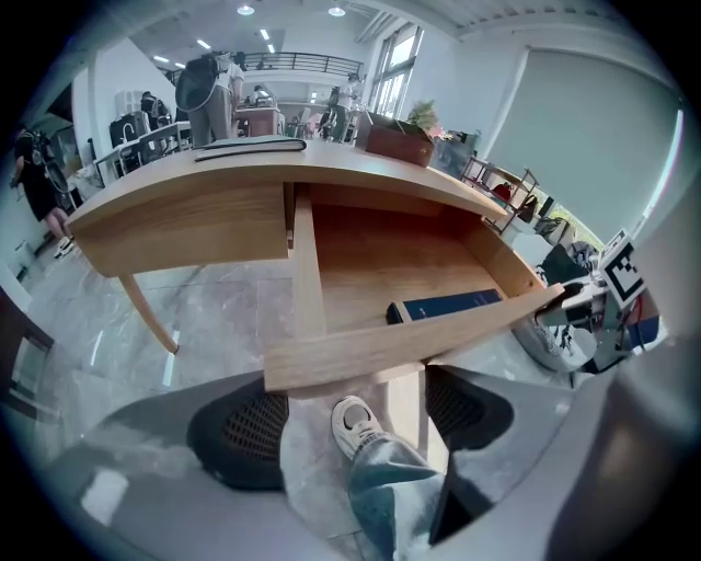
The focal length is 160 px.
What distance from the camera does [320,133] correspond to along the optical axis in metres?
2.768

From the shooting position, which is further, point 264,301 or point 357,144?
point 264,301

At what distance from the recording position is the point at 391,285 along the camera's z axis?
17.5 cm

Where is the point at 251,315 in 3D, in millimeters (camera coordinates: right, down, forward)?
(-330, 94, 466)

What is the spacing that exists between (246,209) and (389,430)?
1.735 feet

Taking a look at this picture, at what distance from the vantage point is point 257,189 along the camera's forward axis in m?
0.144

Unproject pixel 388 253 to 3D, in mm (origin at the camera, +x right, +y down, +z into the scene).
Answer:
(34, -33, 167)

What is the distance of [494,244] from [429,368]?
0.301m

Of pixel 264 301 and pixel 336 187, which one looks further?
pixel 264 301

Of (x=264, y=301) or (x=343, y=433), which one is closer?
(x=343, y=433)

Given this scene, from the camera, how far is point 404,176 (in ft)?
0.534

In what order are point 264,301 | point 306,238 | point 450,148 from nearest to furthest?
1. point 306,238
2. point 264,301
3. point 450,148

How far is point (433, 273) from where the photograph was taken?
168 mm

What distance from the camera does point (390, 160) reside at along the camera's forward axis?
29.0 centimetres

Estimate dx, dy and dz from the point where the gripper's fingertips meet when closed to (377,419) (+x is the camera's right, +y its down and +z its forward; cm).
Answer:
(4.6, 28.8, 24.1)

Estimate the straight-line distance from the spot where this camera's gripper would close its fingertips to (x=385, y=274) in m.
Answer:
0.081

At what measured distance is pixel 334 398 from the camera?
1.201 ft

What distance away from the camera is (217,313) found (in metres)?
0.437

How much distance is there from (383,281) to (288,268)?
0.549 metres

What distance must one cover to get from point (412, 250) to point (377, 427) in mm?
370

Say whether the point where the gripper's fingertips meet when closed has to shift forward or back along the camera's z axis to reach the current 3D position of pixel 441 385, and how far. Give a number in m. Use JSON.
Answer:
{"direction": "back", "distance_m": 0.044}

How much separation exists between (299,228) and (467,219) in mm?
342

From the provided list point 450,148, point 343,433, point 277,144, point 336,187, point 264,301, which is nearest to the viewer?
point 277,144

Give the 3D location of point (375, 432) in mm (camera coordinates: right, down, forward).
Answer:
(40, 307, 275)

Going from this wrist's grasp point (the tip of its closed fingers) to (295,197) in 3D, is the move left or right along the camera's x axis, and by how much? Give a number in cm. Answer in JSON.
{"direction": "left", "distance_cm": 7.8}

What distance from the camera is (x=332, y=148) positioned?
0.279 meters

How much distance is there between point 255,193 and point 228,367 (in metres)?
0.447
